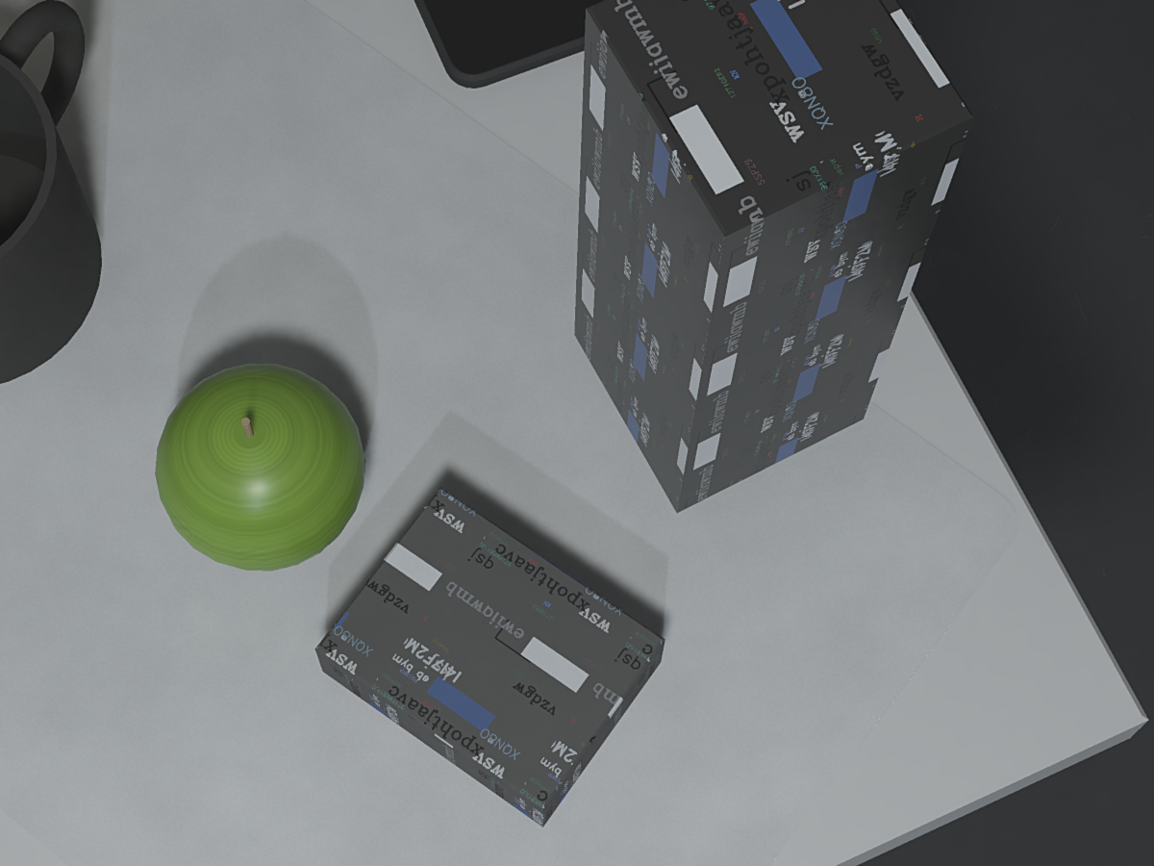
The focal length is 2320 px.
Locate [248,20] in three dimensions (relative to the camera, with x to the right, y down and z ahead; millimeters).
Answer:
(-115, -144, 813)

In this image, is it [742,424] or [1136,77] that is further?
[1136,77]

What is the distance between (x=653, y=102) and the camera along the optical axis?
0.57 meters

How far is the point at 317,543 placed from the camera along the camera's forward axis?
0.71 metres

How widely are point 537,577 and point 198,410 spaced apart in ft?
0.38

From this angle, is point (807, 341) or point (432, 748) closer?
point (807, 341)

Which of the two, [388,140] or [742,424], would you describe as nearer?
[742,424]

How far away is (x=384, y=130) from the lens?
0.80 meters

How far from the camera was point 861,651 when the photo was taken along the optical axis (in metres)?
0.74

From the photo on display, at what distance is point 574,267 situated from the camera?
78.2 centimetres

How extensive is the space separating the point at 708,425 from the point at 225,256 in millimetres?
193

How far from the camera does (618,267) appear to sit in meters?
0.67

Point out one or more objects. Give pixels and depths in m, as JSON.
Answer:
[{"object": "mug", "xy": [61, 216], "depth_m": 0.719}]

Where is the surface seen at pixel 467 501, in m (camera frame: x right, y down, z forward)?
(-0.035, 0.022, 0.752)

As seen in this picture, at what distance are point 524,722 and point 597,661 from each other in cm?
2.9

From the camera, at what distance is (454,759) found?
2.340 feet

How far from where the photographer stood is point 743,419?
69.6 cm

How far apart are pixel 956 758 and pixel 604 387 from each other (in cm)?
16.5
